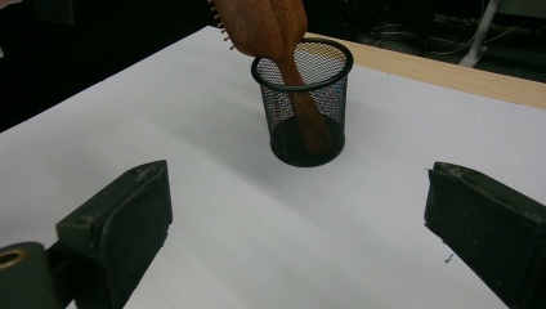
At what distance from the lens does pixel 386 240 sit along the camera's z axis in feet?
0.74

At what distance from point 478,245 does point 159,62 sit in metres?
0.54

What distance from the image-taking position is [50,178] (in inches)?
13.03

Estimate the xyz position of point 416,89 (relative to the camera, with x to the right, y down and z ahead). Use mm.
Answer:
(183, -82, 353)

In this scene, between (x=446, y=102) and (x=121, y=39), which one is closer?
(x=446, y=102)

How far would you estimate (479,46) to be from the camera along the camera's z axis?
53.69 inches

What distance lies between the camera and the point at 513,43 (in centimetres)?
154.1

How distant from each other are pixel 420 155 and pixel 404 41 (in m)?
1.68

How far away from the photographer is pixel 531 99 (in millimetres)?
344

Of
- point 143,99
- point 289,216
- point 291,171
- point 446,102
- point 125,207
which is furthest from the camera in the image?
point 143,99

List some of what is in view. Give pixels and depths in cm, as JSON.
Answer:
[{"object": "cup", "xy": [303, 110], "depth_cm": 23.8}, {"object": "brush", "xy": [268, 25], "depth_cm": 24.7}]

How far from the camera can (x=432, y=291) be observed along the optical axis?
0.20m

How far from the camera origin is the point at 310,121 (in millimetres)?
249

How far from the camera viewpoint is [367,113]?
1.092ft

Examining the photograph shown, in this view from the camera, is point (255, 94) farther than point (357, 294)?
Yes

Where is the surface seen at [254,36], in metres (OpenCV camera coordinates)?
(-0.016, -0.104, 0.248)

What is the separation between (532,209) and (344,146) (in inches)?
9.66

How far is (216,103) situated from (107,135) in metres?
0.15
